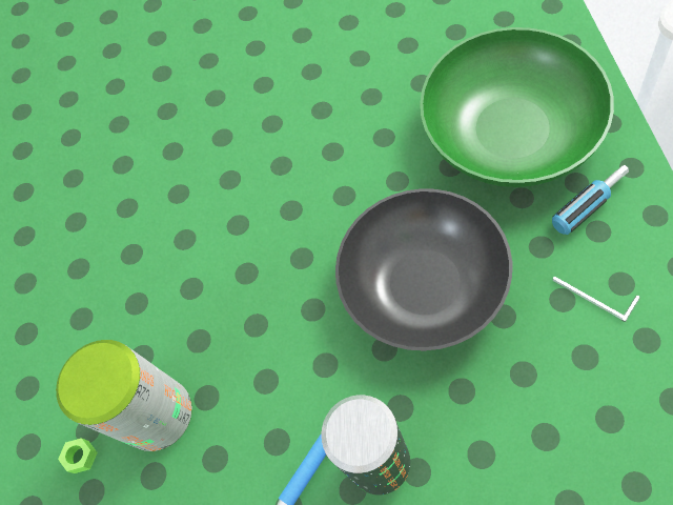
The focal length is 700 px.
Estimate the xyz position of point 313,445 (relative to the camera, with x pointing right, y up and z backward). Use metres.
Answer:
(-0.019, -0.165, -0.604)

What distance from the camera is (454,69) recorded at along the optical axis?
729 millimetres

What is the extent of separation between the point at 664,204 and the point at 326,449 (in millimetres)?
407

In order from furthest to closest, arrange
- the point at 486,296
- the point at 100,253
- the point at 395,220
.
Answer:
the point at 100,253, the point at 395,220, the point at 486,296

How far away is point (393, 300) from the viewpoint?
0.656 metres

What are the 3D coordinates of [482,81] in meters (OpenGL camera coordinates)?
(0.155, 0.181, -0.738)

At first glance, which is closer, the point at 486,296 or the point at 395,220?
the point at 486,296

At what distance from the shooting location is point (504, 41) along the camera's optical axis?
0.725m

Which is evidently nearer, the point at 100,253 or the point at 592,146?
the point at 592,146

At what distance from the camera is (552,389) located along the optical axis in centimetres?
60.1

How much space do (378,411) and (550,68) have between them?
430 millimetres

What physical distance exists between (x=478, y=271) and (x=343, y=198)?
0.529 feet

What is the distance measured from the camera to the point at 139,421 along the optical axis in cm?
56.2

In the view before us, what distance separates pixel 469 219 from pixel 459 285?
0.063 meters

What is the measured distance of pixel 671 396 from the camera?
58.1 centimetres

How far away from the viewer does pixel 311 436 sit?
619 mm

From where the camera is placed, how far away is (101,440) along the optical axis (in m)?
0.650
